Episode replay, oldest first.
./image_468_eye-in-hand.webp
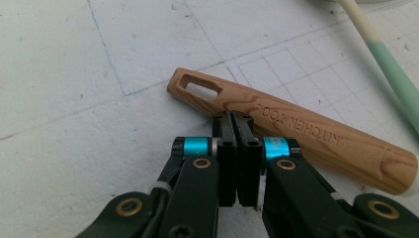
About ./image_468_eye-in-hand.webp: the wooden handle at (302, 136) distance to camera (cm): 9.5
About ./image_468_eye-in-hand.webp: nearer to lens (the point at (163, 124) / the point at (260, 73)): point at (163, 124)
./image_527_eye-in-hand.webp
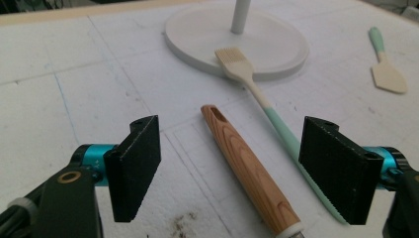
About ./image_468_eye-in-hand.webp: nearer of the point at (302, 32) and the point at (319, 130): point at (319, 130)
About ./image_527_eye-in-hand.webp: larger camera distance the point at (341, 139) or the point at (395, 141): point at (395, 141)
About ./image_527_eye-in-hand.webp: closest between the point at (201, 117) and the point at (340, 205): point at (340, 205)
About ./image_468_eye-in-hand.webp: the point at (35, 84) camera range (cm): 12.0
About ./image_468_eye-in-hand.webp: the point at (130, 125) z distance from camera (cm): 11.4
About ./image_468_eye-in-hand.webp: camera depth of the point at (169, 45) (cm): 14.1
